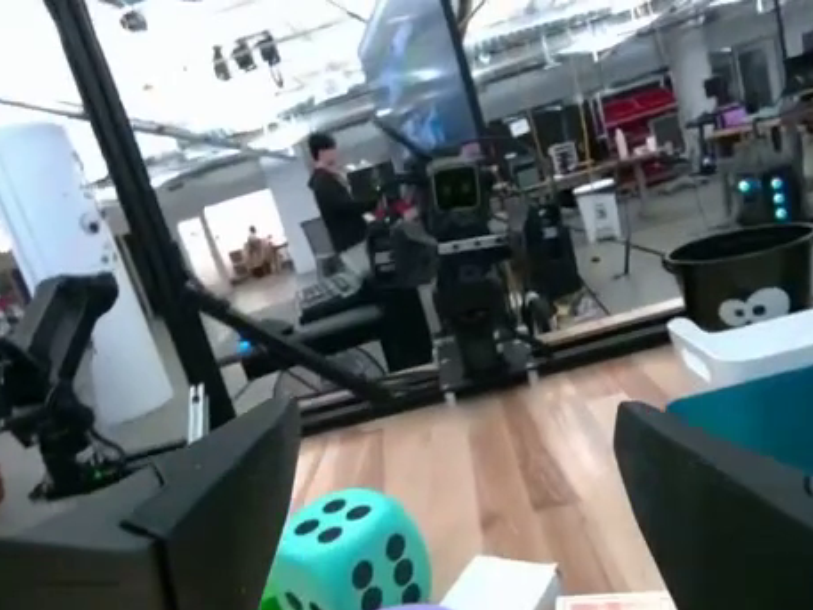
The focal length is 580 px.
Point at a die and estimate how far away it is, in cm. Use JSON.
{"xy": [351, 562], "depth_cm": 34.6}
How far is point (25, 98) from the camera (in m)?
4.17
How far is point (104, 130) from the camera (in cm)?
70.4
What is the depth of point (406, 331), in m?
1.17
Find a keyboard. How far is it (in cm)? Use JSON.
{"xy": [330, 296], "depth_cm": 127.0}
